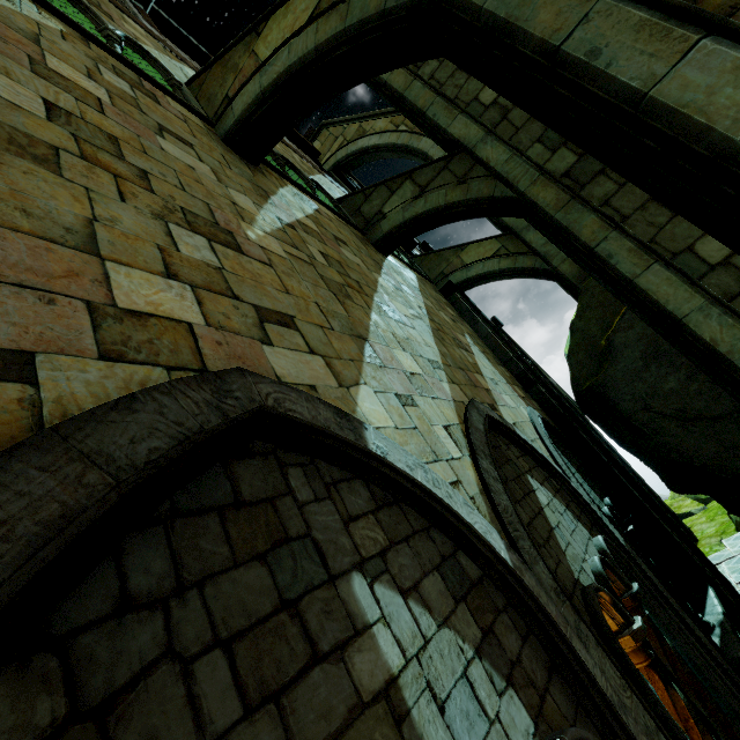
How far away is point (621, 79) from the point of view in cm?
267

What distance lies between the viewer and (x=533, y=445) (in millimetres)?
6258

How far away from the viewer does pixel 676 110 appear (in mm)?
2467

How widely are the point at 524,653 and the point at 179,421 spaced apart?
8.44ft

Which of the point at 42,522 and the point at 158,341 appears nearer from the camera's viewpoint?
the point at 42,522

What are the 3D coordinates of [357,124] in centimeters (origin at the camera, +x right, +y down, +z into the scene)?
(-52, -1058, 1593)

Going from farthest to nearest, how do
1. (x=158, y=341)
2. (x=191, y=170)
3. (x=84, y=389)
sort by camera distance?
1. (x=191, y=170)
2. (x=158, y=341)
3. (x=84, y=389)

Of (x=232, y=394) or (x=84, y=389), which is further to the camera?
(x=232, y=394)

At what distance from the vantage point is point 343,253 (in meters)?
6.42

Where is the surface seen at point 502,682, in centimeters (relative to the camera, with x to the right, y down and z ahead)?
(75, 177, 209)

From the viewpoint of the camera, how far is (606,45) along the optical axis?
2.74m

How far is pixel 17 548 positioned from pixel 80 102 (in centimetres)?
394

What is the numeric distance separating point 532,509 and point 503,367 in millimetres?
7143

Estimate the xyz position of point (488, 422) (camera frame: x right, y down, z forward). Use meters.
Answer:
(1.75, 0.78, 5.47)

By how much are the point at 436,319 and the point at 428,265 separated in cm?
554

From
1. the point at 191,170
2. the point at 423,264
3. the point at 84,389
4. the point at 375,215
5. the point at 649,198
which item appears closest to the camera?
the point at 84,389

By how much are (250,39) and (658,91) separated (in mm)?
5869

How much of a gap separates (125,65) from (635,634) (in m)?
9.01

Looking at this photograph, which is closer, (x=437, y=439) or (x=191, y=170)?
(x=437, y=439)

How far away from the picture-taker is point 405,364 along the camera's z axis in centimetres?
460

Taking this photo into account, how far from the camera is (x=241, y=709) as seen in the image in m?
1.18

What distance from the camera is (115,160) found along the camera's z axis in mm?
2961

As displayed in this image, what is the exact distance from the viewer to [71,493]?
3.78 ft
